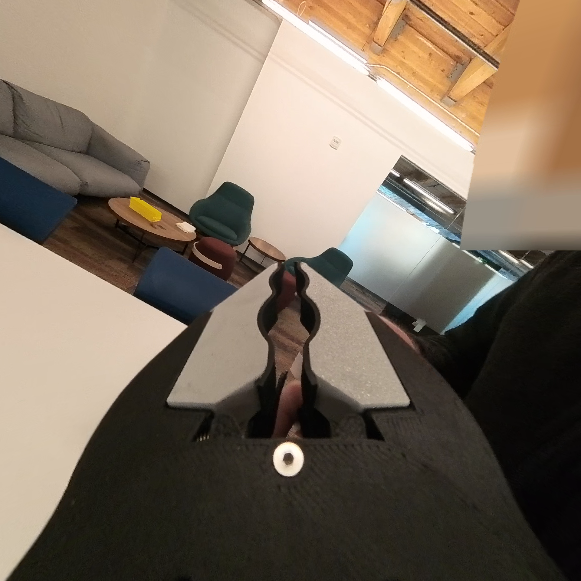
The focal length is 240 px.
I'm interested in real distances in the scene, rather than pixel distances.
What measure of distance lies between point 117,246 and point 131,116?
106.55 inches

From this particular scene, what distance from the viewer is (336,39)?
213.1cm

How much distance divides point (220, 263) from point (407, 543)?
246.4 cm

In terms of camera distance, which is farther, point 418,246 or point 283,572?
point 418,246

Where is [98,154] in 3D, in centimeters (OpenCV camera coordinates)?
(-229.5, -162.0, 290.9)

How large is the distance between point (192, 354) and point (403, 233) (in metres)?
4.050

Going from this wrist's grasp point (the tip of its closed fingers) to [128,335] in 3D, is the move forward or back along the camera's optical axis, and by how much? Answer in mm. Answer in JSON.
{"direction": "forward", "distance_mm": 524}

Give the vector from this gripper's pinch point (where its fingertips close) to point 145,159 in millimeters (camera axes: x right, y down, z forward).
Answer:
(-1799, -1600, 2864)

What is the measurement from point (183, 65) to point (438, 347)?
4.753 metres

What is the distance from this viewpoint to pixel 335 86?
3.104m

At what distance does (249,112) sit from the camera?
3.293 m

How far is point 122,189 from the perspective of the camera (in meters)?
2.754

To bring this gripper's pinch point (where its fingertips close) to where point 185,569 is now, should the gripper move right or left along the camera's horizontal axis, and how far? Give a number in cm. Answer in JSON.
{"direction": "left", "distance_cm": 1.6}

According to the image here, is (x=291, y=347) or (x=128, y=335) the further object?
(x=291, y=347)

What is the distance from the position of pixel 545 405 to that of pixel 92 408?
689 mm

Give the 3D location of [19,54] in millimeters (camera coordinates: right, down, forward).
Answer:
(-2462, -2143, 2217)

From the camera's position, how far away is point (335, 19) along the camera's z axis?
9.398 ft

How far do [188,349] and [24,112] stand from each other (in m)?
3.565

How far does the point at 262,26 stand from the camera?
3.144 metres

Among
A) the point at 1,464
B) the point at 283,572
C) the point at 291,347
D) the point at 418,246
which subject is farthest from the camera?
the point at 418,246

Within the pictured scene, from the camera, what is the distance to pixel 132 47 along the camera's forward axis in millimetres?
3130

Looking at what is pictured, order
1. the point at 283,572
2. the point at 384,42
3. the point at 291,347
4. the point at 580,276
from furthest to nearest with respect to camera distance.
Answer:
the point at 384,42 > the point at 291,347 > the point at 580,276 > the point at 283,572

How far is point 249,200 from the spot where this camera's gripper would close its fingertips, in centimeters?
361.2

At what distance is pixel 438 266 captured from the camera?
3.808 meters

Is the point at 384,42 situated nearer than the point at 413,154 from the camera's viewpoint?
Yes

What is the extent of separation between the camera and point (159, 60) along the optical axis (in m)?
3.421

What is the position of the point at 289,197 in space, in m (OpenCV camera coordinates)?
(-0.011, -1.360, 3.575)
